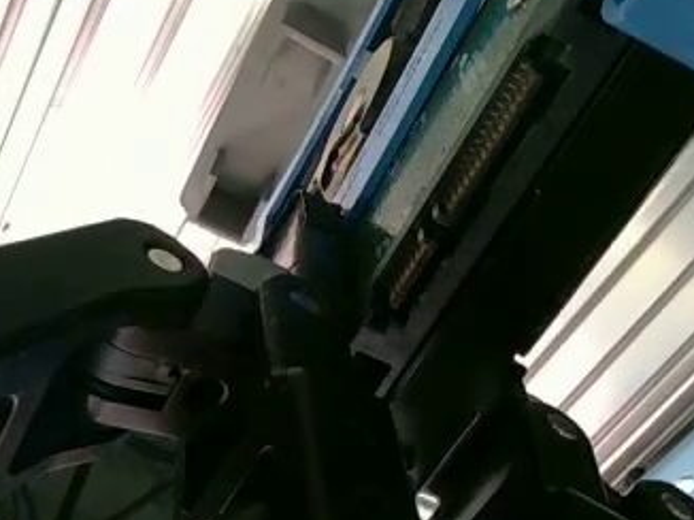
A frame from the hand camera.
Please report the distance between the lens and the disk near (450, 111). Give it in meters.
about 0.135 meters

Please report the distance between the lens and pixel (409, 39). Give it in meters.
about 0.186 meters

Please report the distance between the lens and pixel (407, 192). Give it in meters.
about 0.141 meters

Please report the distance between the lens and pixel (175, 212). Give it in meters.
about 0.545 meters

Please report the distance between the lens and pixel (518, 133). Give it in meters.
about 0.114 meters

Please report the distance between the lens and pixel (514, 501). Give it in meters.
about 0.113 meters

